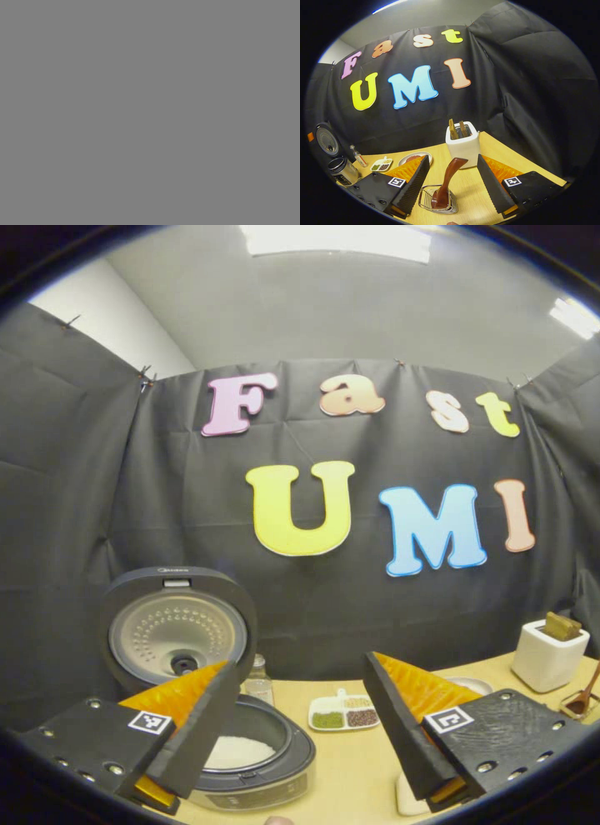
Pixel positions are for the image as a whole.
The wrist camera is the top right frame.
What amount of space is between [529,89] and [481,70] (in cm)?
43.0

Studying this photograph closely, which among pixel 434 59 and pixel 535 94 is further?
pixel 434 59

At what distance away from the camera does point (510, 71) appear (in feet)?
1.933

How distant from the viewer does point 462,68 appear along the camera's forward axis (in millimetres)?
740

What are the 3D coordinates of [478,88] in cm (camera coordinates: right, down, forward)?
(22.9, -22.3, 76.1)

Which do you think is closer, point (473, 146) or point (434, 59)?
point (473, 146)

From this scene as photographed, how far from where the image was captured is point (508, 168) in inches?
3.40

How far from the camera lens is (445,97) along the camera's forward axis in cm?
71.4

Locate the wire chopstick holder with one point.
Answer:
(453,205)

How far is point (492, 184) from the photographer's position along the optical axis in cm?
6.8

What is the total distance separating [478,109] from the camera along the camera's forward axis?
781 mm

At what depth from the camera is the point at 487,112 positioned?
767 millimetres

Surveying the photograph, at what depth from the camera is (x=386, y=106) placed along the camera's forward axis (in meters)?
0.613

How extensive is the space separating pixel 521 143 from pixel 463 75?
2.424 feet

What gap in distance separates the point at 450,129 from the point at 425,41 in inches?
35.54

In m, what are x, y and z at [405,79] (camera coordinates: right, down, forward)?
(-0.324, -0.273, 0.642)

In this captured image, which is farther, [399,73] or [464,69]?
[464,69]

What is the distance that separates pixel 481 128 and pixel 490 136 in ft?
0.797
